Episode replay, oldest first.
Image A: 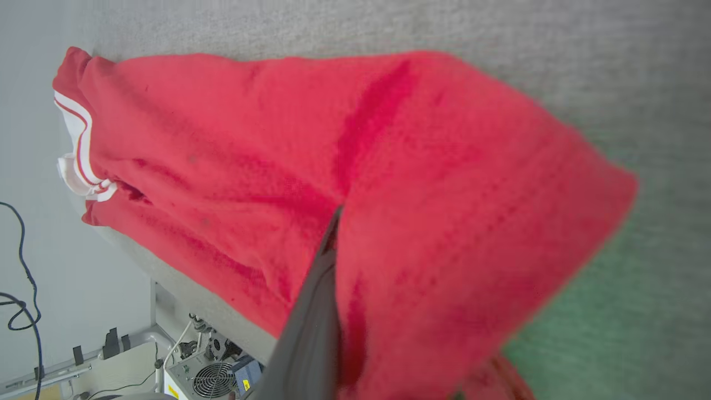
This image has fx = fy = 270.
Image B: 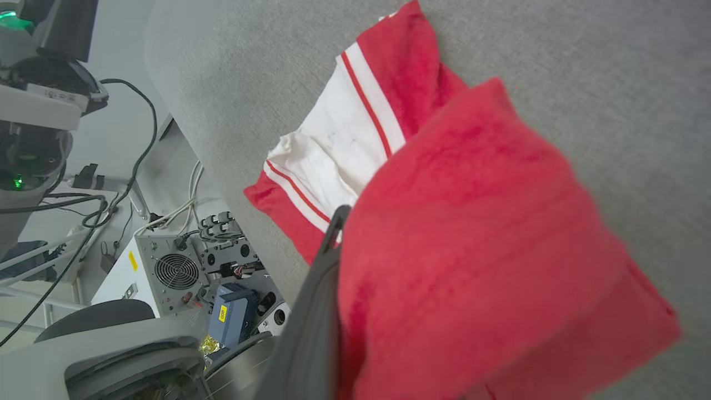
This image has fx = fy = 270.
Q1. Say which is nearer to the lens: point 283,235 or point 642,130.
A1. Point 642,130 is nearer.

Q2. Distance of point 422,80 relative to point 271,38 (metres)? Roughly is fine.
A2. Straight line: 0.17m.

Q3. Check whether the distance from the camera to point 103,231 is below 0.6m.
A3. Nope

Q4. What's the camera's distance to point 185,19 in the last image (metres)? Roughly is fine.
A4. Close to 0.34m.

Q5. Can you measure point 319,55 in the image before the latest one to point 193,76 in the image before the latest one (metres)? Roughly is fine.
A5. Best guess: 0.09m.

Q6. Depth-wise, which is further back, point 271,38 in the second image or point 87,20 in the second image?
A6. The more distant is point 271,38 in the second image.

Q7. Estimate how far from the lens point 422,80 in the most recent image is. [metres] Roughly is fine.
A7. Somewhere near 0.17m.

